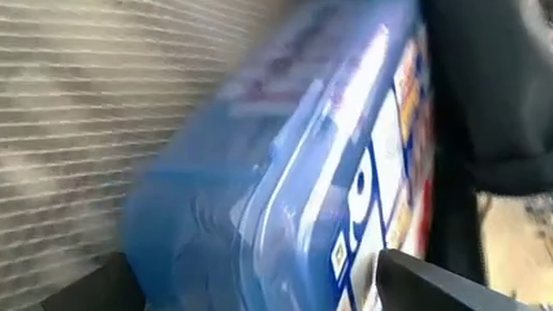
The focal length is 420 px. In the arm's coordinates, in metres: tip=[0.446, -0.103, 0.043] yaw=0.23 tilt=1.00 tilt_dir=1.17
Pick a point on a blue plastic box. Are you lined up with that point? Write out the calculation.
Blue plastic box: at (318, 208)
Going straight down, the gripper lands at: (266, 268)
Error right in the picture: about -0.007 m (as if seen from straight overhead; perspective puts the point's pixel right of the landing spot)
Error up in the picture: about 0.009 m
Picture right, in the arm's axes = (cos(yaw), sin(yaw)) = (cos(0.23), sin(0.23)) = (0.974, 0.228)
Picture up, in the arm's axes = (-sin(yaw), cos(yaw)) = (-0.228, 0.974)
Move = error right * picture right + error up * picture up = -0.007 * (0.974, 0.228) + 0.009 * (-0.228, 0.974) = (-0.009, 0.007) m
Goal = tip + move = (0.446, -0.103) + (-0.009, 0.007) = (0.437, -0.096) m
Length of the move = sqrt((-0.009)^2 + 0.007^2) = 0.011 m
Lined up (within 0.02 m)? 0.011 < 0.02, so yes
